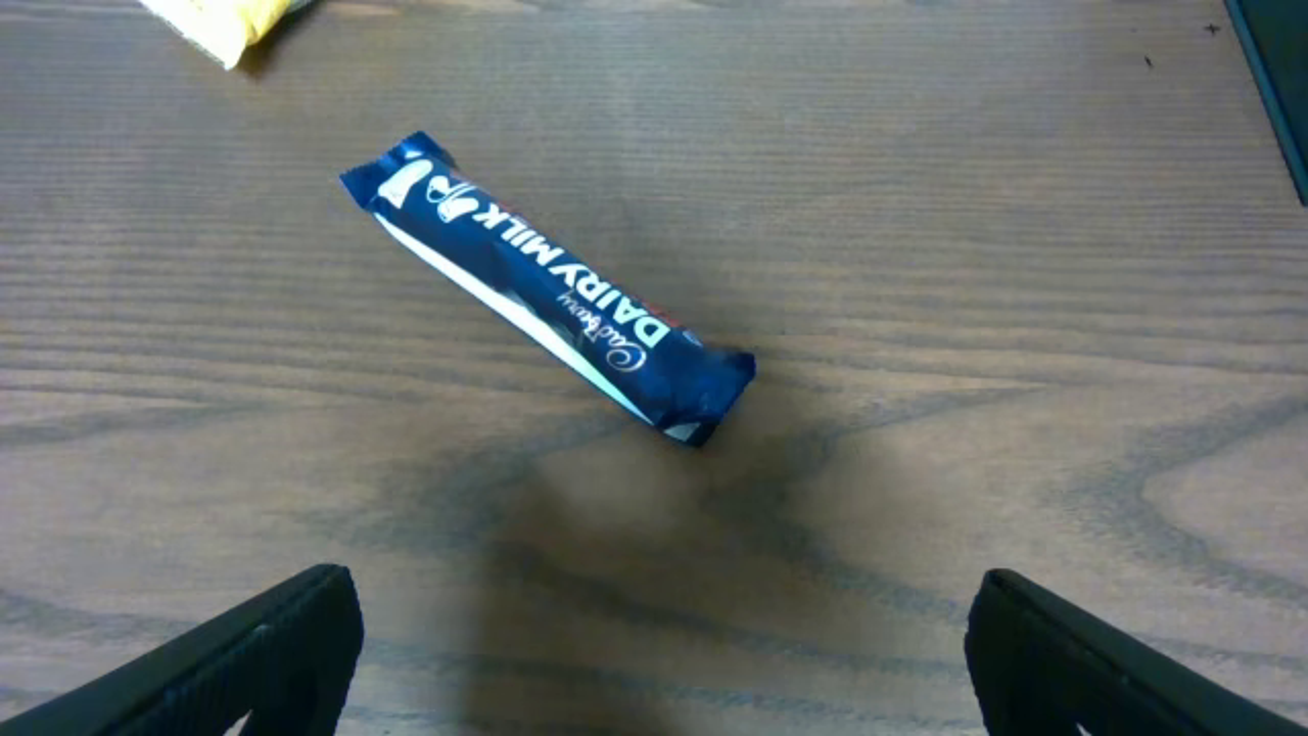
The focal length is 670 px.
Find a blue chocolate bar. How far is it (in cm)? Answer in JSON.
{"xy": [675, 379], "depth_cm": 19.1}
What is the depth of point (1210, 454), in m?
0.204
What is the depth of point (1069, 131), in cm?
25.7
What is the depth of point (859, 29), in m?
0.279
